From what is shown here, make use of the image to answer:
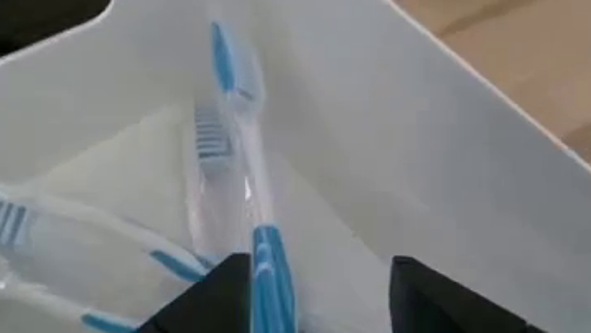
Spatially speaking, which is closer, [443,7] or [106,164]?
[106,164]

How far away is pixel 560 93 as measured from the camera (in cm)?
24.0

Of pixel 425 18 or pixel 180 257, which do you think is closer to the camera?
pixel 180 257

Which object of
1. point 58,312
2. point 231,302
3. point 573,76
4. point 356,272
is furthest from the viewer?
point 573,76

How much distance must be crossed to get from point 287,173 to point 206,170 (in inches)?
1.08

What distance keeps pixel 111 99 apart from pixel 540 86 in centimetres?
18.2

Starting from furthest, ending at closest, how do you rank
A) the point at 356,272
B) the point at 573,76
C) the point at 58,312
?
the point at 573,76 > the point at 356,272 > the point at 58,312

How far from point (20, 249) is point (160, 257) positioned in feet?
0.125

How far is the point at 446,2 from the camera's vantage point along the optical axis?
26.3 cm

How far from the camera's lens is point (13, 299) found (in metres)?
0.138

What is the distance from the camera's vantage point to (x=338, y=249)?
0.167m

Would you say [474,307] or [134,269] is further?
[134,269]

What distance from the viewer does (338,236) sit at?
169 millimetres

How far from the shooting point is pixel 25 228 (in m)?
0.144

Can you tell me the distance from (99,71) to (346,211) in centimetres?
8.7

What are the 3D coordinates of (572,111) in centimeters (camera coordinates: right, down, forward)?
(11.9, -2.4, 23.5)

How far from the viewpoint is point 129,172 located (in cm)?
17.0

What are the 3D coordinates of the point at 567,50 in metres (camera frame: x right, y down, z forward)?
(0.127, -0.054, 0.257)

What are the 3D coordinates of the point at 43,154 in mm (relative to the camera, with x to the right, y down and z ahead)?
(-78, -4, 161)

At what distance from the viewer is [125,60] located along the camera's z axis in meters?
0.164

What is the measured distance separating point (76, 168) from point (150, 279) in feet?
0.154

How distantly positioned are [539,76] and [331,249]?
0.141 m

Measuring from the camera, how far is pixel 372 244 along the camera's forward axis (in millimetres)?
167
